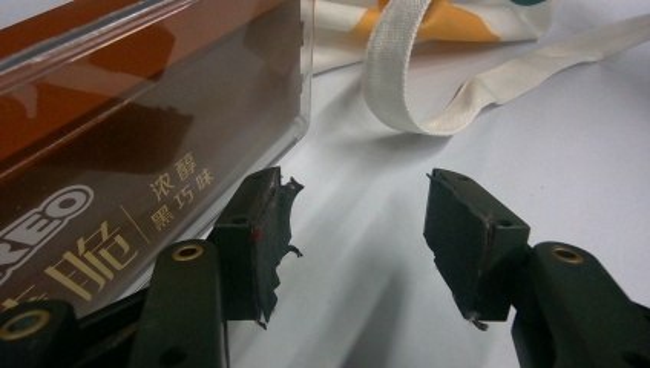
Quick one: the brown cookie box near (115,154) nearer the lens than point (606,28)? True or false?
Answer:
true
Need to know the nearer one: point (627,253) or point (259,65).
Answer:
Checking point (627,253) against point (259,65), the one with less depth is point (259,65).
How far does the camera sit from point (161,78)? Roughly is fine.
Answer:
The distance between the lens and point (161,78) is 0.08 meters.
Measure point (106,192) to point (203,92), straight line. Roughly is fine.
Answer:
The vector from point (106,192) to point (203,92) has a length of 0.04 meters.
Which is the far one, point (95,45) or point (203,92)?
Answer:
When point (95,45) and point (203,92) are compared by camera distance, the farther is point (203,92).
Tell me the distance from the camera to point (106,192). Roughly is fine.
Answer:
As far as I can tell, point (106,192) is 0.08 meters from the camera.
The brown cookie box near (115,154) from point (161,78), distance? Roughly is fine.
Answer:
From the brown cookie box near (115,154) to point (161,78) it is 0.02 meters.
